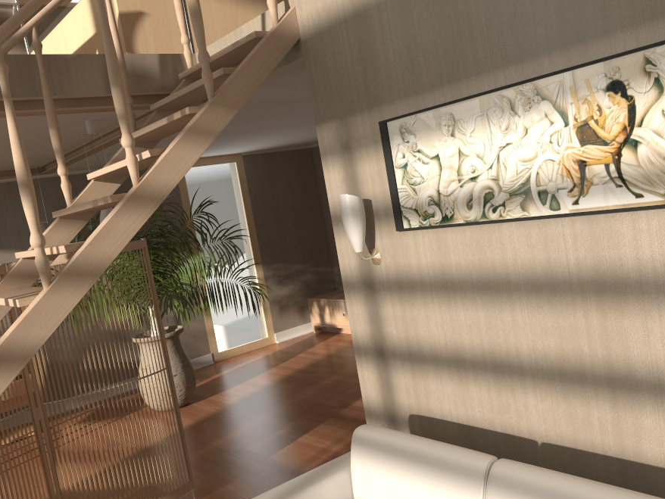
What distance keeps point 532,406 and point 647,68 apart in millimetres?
1308

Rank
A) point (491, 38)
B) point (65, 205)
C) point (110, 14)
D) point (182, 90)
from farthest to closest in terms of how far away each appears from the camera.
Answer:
point (65, 205) → point (110, 14) → point (182, 90) → point (491, 38)

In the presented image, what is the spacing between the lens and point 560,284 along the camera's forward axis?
2383 mm

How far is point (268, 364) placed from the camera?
7387 millimetres

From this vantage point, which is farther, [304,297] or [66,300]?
[304,297]

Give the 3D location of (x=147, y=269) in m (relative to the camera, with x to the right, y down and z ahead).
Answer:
(-1.09, 0.12, 3.98)

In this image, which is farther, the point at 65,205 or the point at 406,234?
the point at 65,205

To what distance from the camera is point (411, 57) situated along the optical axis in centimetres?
274

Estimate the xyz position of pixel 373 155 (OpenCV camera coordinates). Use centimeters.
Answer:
(19, -42, 303)

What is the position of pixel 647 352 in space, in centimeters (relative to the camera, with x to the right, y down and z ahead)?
(103, 34, 217)

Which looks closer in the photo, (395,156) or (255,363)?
(395,156)

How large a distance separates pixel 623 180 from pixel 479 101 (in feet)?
2.09

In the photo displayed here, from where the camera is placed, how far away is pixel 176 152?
2880 mm

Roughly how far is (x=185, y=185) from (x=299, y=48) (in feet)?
15.6

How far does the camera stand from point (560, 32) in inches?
86.8

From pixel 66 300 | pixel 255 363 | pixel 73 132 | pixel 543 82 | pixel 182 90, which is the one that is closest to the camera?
pixel 543 82

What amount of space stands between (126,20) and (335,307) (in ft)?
14.2

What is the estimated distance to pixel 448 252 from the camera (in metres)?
2.78

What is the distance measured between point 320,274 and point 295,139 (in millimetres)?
2039

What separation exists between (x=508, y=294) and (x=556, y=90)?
0.79 metres

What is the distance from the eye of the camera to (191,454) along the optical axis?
196 inches

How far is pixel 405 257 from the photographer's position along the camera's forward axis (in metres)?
2.99

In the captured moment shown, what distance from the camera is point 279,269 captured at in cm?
854
